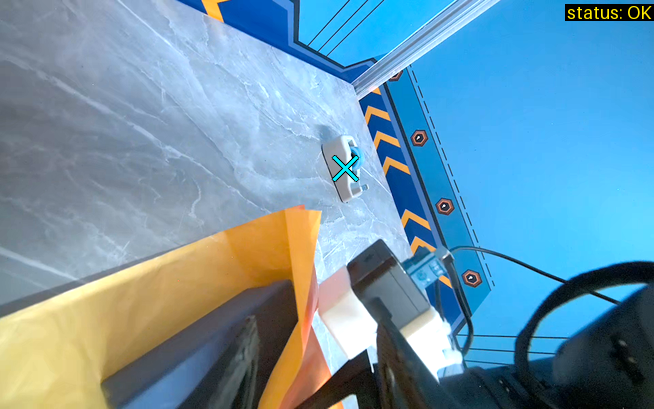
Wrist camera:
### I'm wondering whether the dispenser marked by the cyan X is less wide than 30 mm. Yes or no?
no

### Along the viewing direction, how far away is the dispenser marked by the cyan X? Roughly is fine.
438 mm

